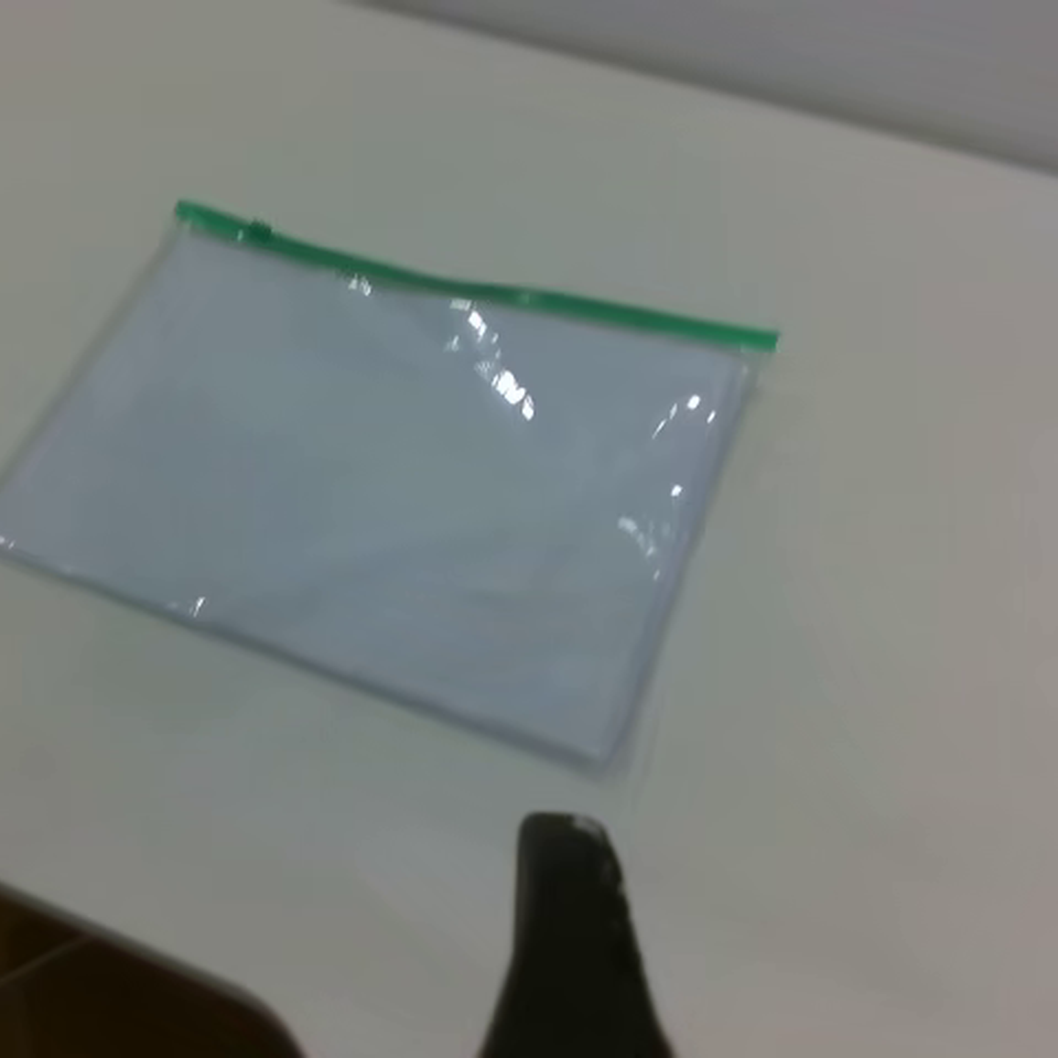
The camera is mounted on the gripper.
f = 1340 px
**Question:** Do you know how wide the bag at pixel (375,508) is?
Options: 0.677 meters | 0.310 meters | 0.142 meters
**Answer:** 0.310 meters

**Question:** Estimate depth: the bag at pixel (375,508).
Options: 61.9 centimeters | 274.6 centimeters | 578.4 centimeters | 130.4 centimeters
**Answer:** 61.9 centimeters

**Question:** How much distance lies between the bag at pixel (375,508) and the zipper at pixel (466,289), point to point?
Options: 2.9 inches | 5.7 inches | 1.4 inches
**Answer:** 5.7 inches

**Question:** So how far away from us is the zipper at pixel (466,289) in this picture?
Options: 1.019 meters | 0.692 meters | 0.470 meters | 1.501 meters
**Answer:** 0.692 meters

